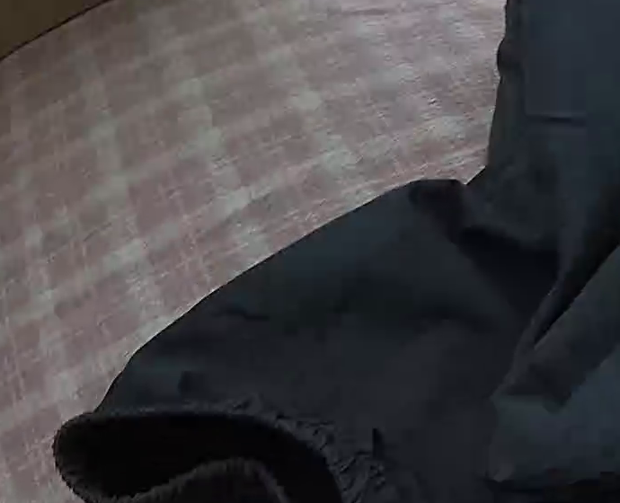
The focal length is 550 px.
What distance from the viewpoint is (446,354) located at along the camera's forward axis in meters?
0.186

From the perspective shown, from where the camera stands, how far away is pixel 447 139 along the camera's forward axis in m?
0.245

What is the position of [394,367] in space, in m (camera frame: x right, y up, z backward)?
(0.029, -0.040, -0.185)

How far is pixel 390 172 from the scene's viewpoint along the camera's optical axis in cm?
24.1

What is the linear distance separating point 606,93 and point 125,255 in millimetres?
201

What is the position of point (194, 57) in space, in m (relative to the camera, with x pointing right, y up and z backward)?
(-0.067, 0.109, -0.293)

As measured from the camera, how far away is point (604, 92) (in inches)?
6.24

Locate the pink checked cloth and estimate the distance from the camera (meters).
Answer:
(127, 171), 0.262 meters

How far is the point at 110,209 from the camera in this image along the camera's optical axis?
25.3cm

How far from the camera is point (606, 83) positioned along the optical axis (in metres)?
0.159

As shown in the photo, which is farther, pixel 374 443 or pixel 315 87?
pixel 315 87

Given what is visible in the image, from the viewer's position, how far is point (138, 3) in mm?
329

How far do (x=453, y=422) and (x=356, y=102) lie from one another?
160mm

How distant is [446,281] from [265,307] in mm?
65

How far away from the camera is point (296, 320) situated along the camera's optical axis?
0.638 ft

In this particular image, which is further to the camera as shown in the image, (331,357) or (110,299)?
(110,299)

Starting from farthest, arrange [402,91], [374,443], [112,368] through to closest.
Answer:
[402,91], [112,368], [374,443]

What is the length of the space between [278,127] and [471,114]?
3.56 inches
